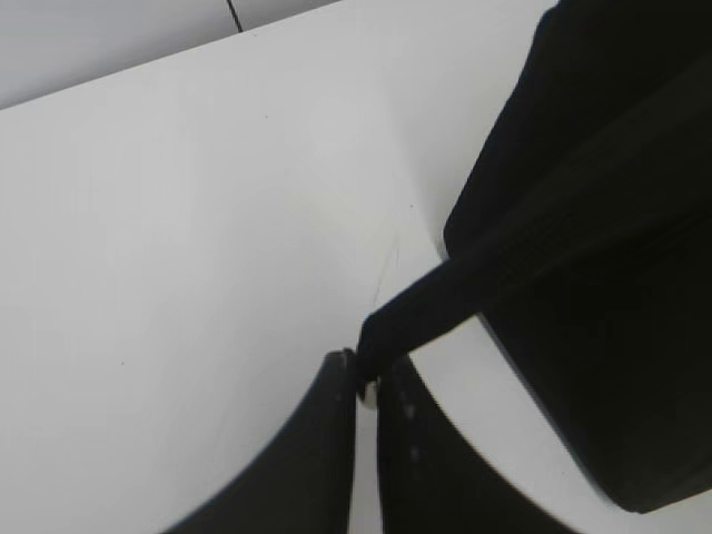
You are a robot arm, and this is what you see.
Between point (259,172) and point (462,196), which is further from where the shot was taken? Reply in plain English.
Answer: Comparing point (462,196) with point (259,172), the object at greater depth is point (259,172).
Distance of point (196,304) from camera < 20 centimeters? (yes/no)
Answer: No
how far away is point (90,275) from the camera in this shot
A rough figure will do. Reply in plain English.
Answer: The photo places point (90,275) at a depth of 32 centimeters.
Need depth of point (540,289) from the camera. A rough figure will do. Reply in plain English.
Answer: Along the camera's viewing axis, point (540,289) is 22 centimeters out.
